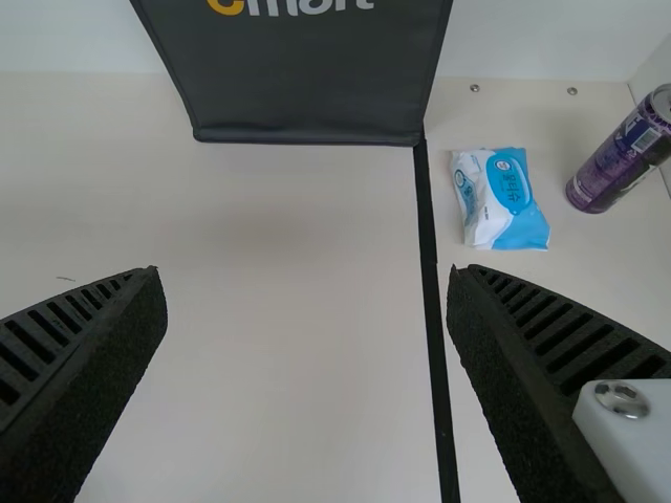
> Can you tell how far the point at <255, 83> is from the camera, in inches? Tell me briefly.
The distance from the camera to the point at <255, 83> is 18.3 in.
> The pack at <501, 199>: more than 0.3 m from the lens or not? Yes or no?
Yes.
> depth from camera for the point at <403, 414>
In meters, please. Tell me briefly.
The distance from the camera to the point at <403, 414> is 0.405 m.
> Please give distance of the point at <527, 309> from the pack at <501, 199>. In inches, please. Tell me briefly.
Going straight from the point at <527, 309> to the pack at <501, 199> covers 15.0 in.
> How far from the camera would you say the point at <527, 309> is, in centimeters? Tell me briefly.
Relative to the camera, the point at <527, 309> sits at a depth of 9.0 cm.
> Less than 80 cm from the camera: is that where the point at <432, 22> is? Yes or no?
Yes.
